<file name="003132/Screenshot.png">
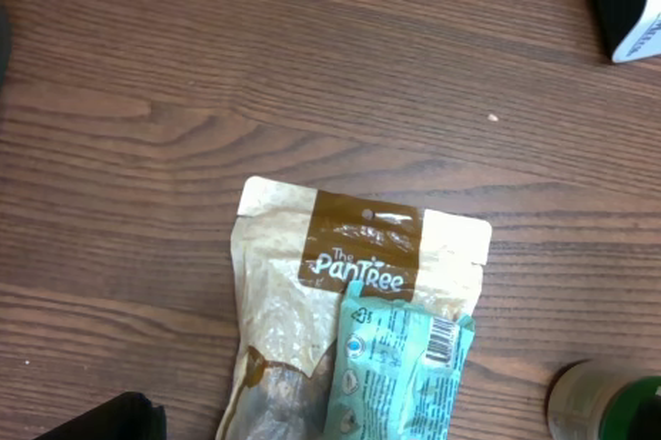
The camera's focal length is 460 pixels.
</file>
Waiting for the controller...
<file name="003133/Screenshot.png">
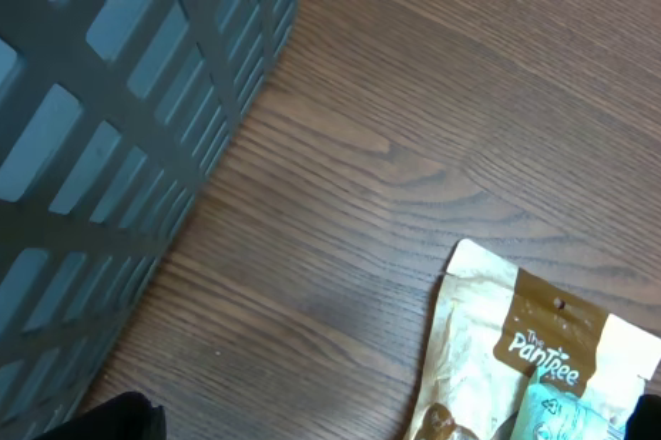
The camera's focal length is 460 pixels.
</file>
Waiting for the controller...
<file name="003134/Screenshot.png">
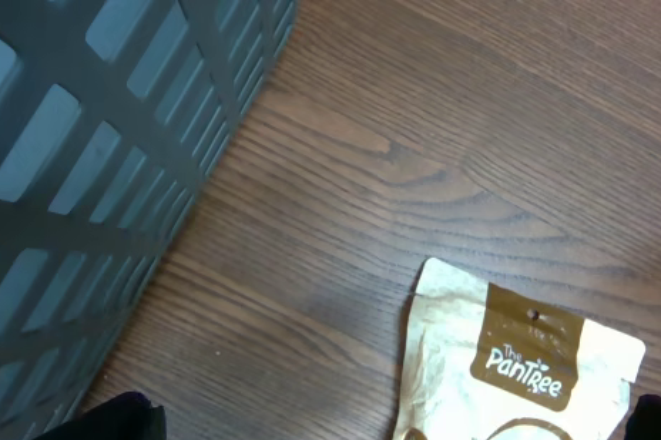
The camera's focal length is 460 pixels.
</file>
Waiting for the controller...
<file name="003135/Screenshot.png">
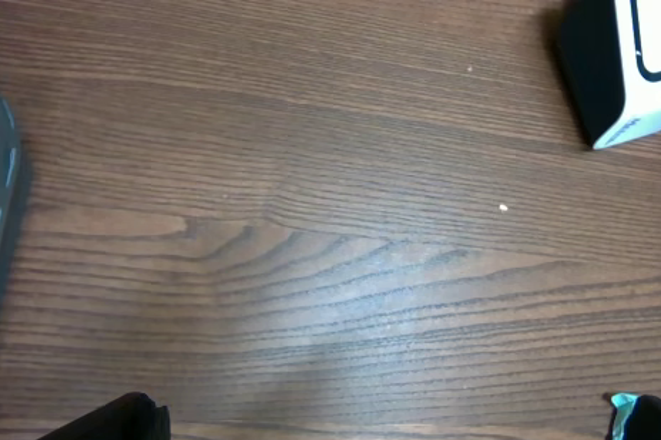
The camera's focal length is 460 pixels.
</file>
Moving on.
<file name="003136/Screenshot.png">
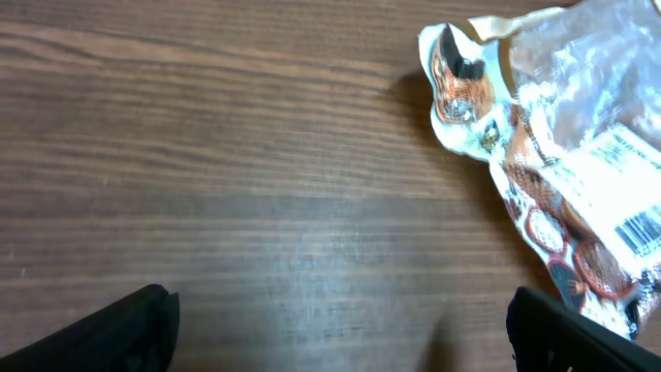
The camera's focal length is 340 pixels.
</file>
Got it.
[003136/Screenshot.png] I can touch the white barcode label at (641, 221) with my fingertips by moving 5 inches right, 0 inches up and 1 inch forward.
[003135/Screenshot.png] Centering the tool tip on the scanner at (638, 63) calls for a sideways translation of 7 inches right.
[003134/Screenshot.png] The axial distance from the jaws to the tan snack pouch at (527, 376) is 6 inches.
